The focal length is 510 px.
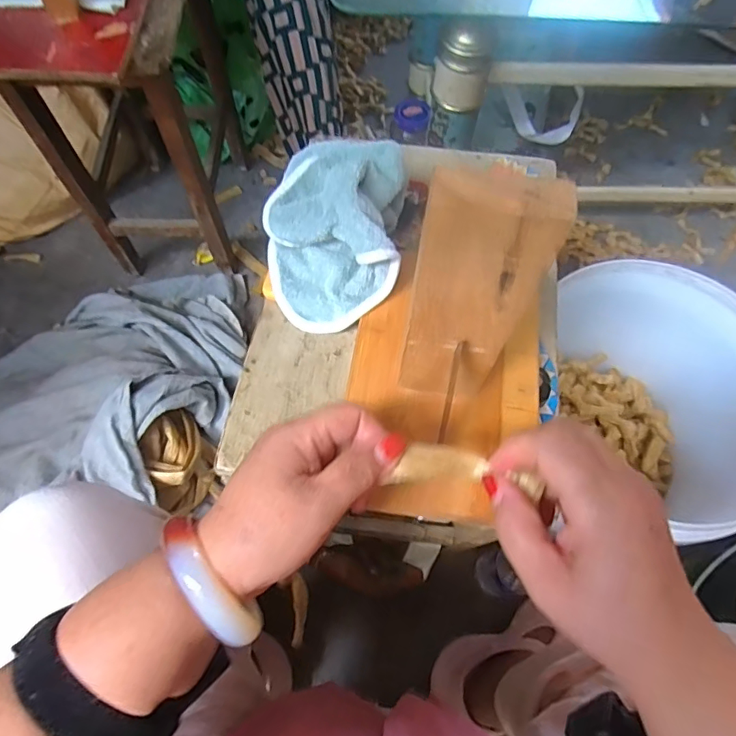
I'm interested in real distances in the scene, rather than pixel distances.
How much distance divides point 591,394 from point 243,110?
87.4 cm

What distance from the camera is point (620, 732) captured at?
0.829 feet

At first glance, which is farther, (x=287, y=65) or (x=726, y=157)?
(x=726, y=157)

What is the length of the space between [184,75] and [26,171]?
1.172 ft

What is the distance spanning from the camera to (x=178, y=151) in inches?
28.31

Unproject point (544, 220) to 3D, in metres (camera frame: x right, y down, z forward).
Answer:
(0.069, -0.058, 0.197)

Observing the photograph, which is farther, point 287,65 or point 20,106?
point 287,65

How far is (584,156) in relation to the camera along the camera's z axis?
1153 mm

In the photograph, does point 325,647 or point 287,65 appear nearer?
point 325,647

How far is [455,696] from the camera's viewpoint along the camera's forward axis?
644 millimetres

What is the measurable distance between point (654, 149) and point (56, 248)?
134.3cm

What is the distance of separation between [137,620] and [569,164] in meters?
1.214

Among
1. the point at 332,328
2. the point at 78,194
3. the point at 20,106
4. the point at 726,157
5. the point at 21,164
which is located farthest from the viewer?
the point at 726,157

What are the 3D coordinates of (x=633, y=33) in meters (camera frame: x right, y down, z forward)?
(0.659, -0.830, 1.256)

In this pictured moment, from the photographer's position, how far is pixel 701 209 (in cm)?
110.7

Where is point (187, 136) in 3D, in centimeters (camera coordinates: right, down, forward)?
(-25.9, -33.2, 72.6)

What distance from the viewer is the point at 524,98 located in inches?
36.89

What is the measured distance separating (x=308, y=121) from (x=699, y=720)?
0.934 metres

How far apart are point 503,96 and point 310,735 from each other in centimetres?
95.1

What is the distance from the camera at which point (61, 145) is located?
750 mm

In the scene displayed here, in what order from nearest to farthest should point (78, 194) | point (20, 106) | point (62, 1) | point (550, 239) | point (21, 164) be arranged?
point (550, 239)
point (62, 1)
point (20, 106)
point (78, 194)
point (21, 164)

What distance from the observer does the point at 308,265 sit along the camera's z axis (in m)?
0.418

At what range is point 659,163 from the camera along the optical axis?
1.168m
